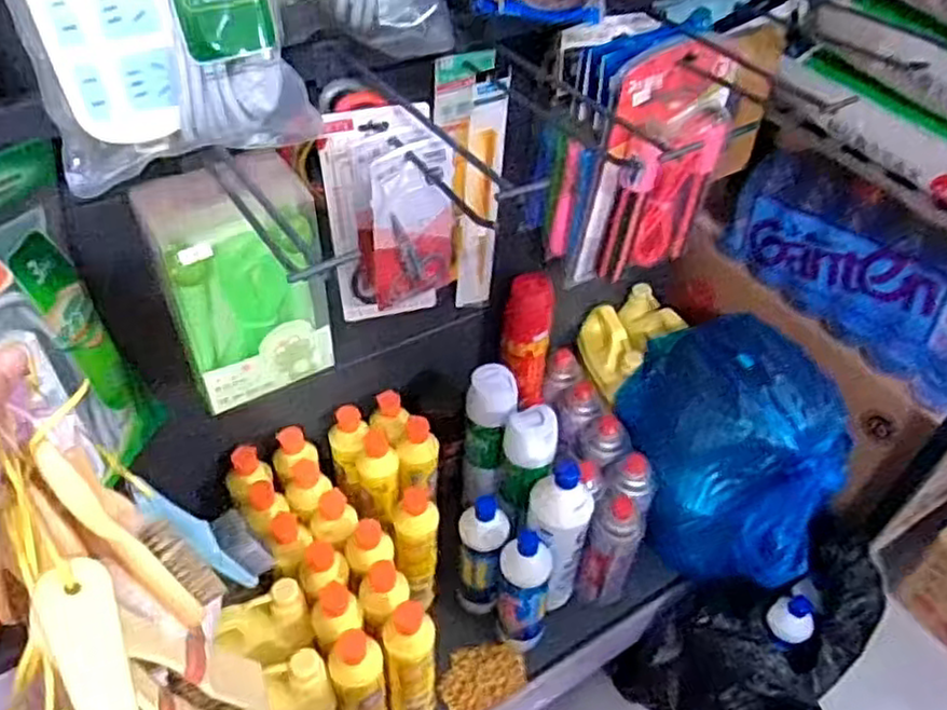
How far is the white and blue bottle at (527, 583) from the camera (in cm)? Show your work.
Opposite edges: (528, 527), (519, 650)
True size ≈ 14.8 cm
Size in the image = √((528 − 519)² + (650 − 527)²) = 123 px
Focal length ≈ 760 px
Depth = focal length × true size / size in the image = 760 × 14.8 / 123 = 91.4 cm
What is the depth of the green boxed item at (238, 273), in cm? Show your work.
Opposite edges: (201, 169), (284, 388)
True size ≈ 18.5 cm
Size in the image = √((284 − 201)² + (388 − 169)²) = 234 px
Depth = focal length × true size / size in the image = 760 × 18.5 / 234 = 60.1 cm
